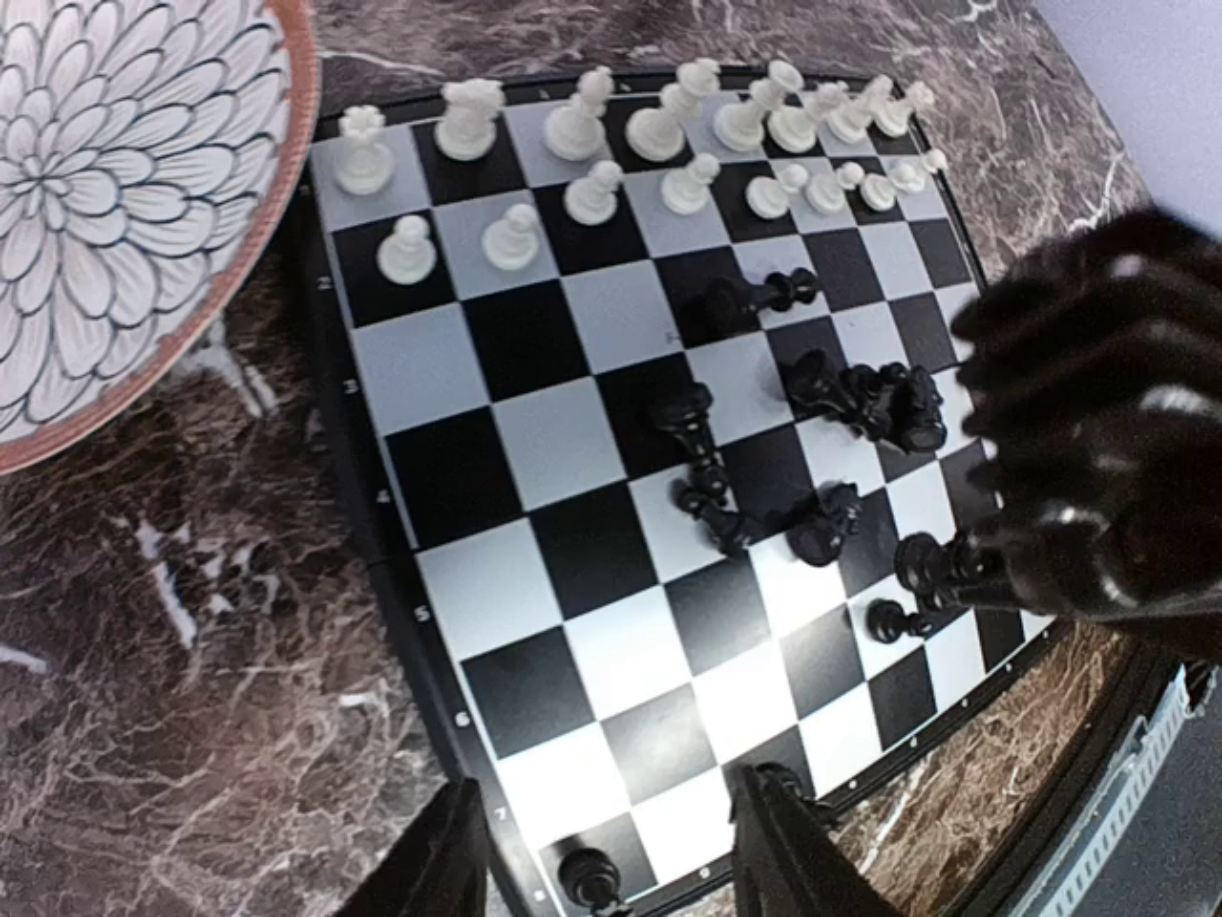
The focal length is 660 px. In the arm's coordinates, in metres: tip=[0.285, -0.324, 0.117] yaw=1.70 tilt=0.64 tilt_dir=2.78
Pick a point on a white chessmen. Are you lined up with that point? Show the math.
White chessmen: at (575, 132)
Spot straight below the gripper: (504, 698)
Offset right in the picture ≈ 0.018 m
Offset up in the picture ≈ 0.169 m
Picture right, in the arm's axes = (cos(yaw), sin(yaw)) = (cos(1.70), sin(1.70)) = (-0.129, 0.992)
Picture up, in the arm's axes = (-sin(yaw), cos(yaw)) = (-0.992, -0.129)
Move = offset right × picture right + offset up × picture up = 0.018 × (-0.129, 0.992) + 0.169 × (-0.992, -0.129) = (-0.170, -0.004) m
Target = tip + move = (0.285, -0.324) + (-0.170, -0.004) = (0.115, -0.328) m
Length of the move = √((-0.170)² + (-0.004)²) = 0.170 m
Lined up (within 0.02 m)? 0.170 ≥ 0.02, so no
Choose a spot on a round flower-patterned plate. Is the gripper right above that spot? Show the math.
Round flower-patterned plate: at (159, 115)
Spot straight below the gripper: (504, 698)
Offset right in the picture ≈ -0.122 m
Offset up in the picture ≈ 0.180 m
Picture right, in the arm's axes = (cos(yaw), sin(yaw)) = (cos(1.70), sin(1.70)) = (-0.129, 0.992)
Picture up, in the arm's axes = (-sin(yaw), cos(yaw)) = (-0.992, -0.129)
Move = offset right × picture right + offset up × picture up = -0.122 × (-0.129, 0.992) + 0.180 × (-0.992, -0.129) = (-0.163, -0.144) m
Target = tip + move = (0.285, -0.324) + (-0.163, -0.144) = (0.122, -0.468) m
Length of the move = √((-0.163)² + (-0.144)²) = 0.217 m
Lined up (within 0.02 m)? 0.217 ≥ 0.02, so no
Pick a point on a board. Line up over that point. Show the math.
Board: at (596, 660)
Spot straight below the gripper: (504, 698)
Offset right in the picture ≈ 0.026 m
Offset up in the picture ≈ 0.010 m
Picture right, in the arm's axes = (cos(yaw), sin(yaw)) = (cos(1.70), sin(1.70)) = (-0.129, 0.992)
Picture up, in the arm's axes = (-sin(yaw), cos(yaw)) = (-0.992, -0.129)
Move = offset right × picture right + offset up × picture up = 0.026 × (-0.129, 0.992) + 0.010 × (-0.992, -0.129) = (-0.013, 0.025) m
Target = tip + move = (0.285, -0.324) + (-0.013, 0.025) = (0.272, -0.299) m
Length of the move = √((-0.013)² + 0.025²) = 0.028 m
Lined up before the move (within 0.02 m)? 0.028 ≥ 0.02, so no
